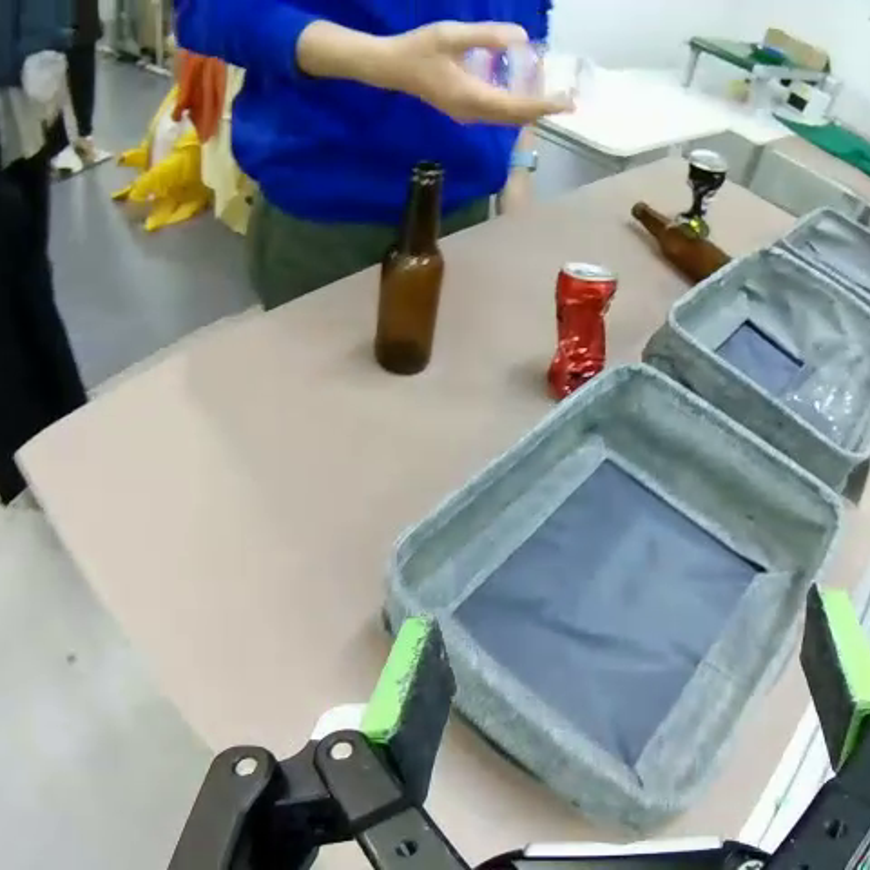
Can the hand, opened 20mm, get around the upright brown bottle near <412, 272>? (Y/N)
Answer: N
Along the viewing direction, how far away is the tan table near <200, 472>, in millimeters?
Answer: 476
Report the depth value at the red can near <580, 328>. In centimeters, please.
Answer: 56.4
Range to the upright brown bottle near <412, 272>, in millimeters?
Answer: 517
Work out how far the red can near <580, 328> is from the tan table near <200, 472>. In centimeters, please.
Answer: 33.9
